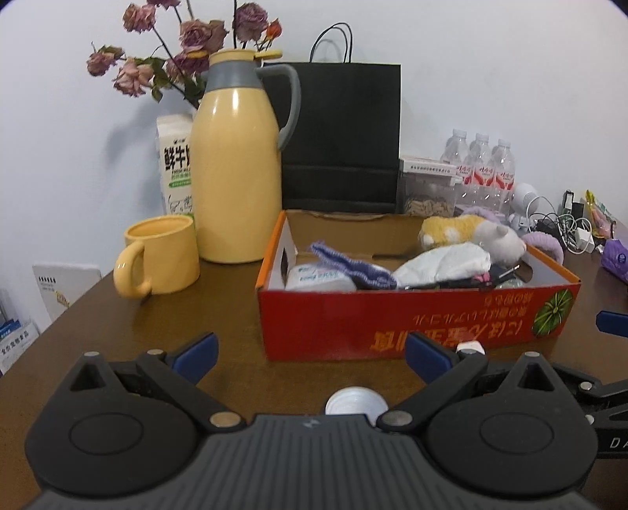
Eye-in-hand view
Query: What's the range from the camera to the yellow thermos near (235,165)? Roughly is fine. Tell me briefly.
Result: Its depth is about 366 mm.
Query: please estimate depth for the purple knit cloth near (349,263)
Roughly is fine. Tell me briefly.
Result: 271 mm, roughly.
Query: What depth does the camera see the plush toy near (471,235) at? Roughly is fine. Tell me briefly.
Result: Its depth is about 321 mm.
